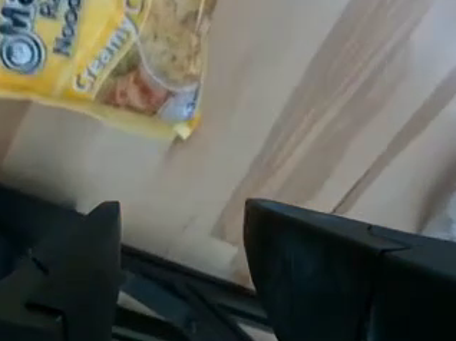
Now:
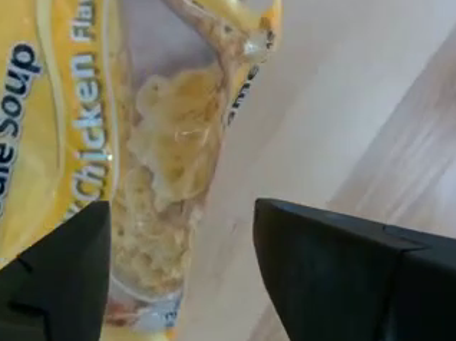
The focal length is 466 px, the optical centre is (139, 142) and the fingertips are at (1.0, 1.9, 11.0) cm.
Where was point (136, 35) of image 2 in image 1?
out of view
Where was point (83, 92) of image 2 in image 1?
out of view
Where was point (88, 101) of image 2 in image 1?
out of view
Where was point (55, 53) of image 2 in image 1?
out of view
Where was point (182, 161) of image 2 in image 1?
out of view
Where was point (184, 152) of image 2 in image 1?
out of view
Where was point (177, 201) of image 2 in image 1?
[192, 10]
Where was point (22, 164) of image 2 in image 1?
out of view
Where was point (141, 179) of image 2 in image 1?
out of view
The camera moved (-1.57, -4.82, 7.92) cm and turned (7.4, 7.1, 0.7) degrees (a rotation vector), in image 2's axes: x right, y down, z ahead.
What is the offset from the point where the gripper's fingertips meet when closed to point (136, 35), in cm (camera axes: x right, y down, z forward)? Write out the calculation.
Match in image 1: out of view, so can't triangulate
Estimated depth ≈ 12.3 cm
Right of the camera = (x - centre x) · depth / focal length = (136 - 139) · 12.3 / 466 = -0.1 cm
Down from the camera = (y - centre y) · depth / focal length = (35 - 142) · 12.3 / 466 = -2.8 cm
Offset = (right, down, depth) - fingertips = (-0.1, -2.8, 12.3) - (1.0, 1.9, 11.0) = (-1.1, -4.7, 1.3) cm
Between the fingers? no
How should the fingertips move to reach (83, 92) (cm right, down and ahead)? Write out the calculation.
Match in image 1: out of view, so can't triangulate
Estimated depth ≈ 12.5 cm
Right of the camera = (x - centre x) · depth / focal length = (83 - 139) · 12.5 / 466 = -1.5 cm
Down from the camera = (y - centre y) · depth / focal length = (92 - 142) · 12.5 / 466 = -1.3 cm
Offset = (right, down, depth) - fingertips = (-1.5, -1.3, 12.5) - (1.0, 1.9, 11.0) = (-2.5, -3.2, 1.5) cm
Between the fingers? no
